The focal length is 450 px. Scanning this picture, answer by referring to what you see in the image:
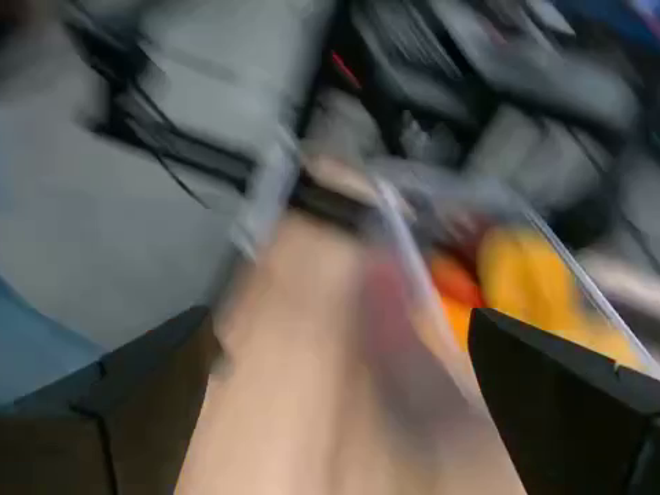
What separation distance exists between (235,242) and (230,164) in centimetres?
14.2

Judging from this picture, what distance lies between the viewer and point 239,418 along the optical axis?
0.36 m

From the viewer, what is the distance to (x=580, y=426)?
0.239 feet

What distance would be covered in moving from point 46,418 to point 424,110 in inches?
35.34

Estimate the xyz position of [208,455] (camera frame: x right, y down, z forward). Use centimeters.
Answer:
(-9.4, 16.0, 33.5)

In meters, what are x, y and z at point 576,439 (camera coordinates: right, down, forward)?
(0.039, 0.031, 0.074)

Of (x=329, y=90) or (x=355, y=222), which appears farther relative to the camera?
(x=355, y=222)

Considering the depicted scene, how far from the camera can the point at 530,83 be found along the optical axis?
90.9 centimetres

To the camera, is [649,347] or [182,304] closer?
[182,304]

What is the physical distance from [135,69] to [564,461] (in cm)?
59.7

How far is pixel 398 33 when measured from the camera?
1.09 m

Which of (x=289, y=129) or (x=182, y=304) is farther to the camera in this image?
(x=289, y=129)

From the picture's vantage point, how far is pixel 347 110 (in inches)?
20.85

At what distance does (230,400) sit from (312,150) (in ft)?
1.03

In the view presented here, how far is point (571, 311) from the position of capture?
0.36m

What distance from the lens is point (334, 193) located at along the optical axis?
24.92 inches

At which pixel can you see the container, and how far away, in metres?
(407, 256), 0.355 metres

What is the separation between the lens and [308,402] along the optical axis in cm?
39.9
